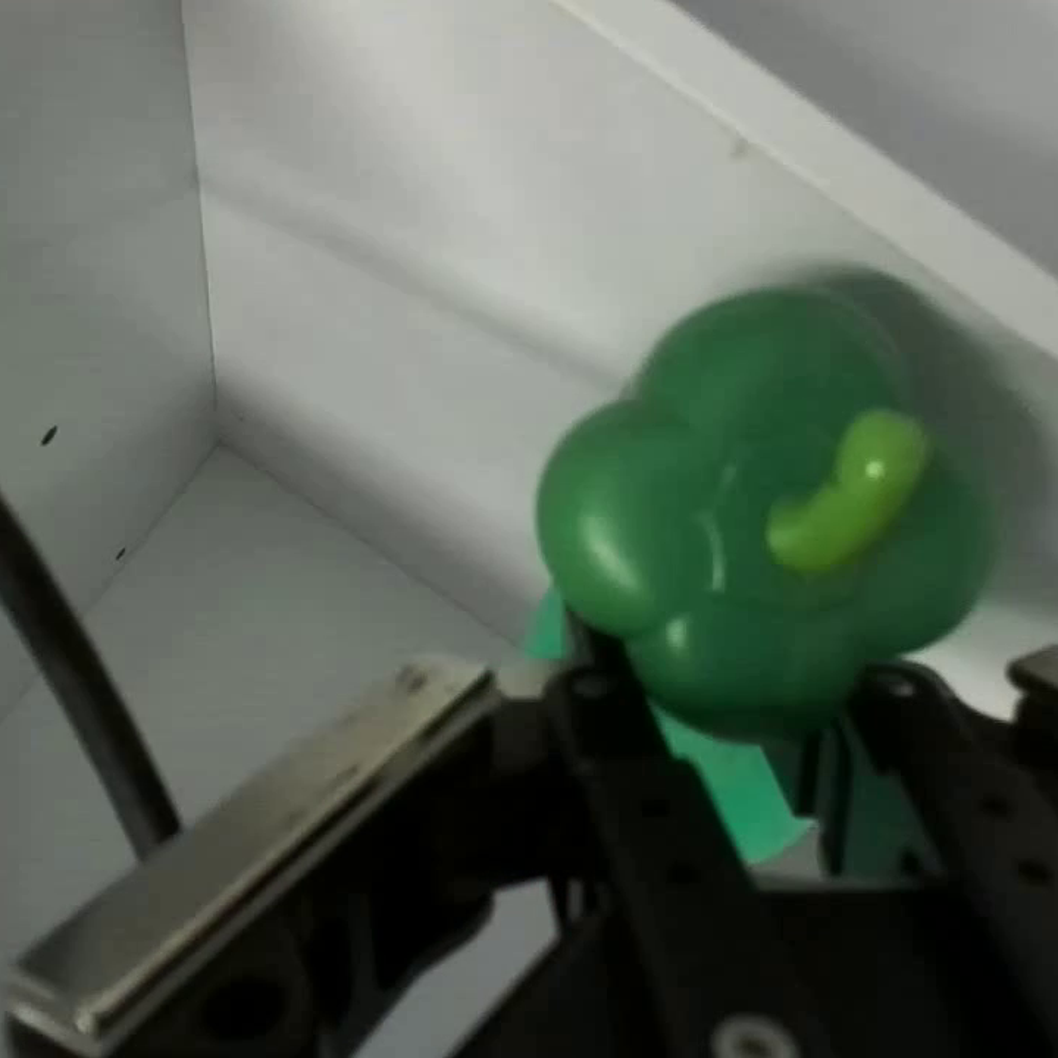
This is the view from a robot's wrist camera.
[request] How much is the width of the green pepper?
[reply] 4.1 centimetres
